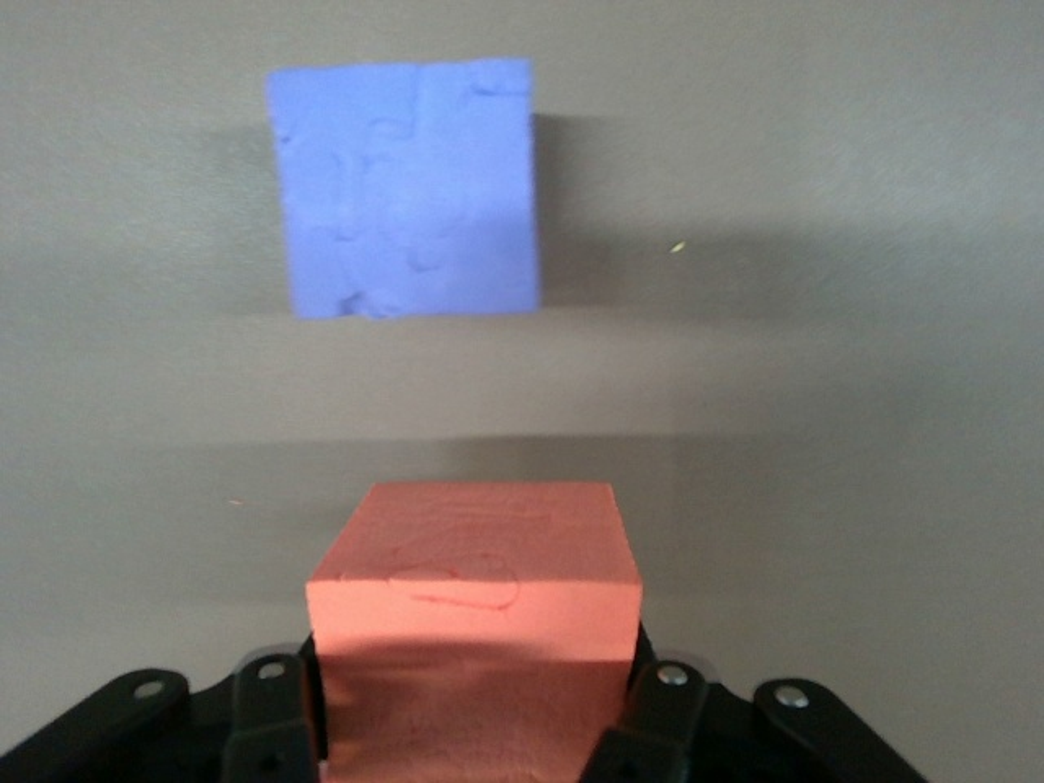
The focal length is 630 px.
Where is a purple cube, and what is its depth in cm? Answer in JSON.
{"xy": [405, 188], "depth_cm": 15.2}
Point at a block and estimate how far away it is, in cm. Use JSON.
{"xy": [473, 628], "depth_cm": 11.9}
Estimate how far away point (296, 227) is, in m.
0.154
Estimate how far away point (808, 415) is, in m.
0.227
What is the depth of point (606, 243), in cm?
21.2
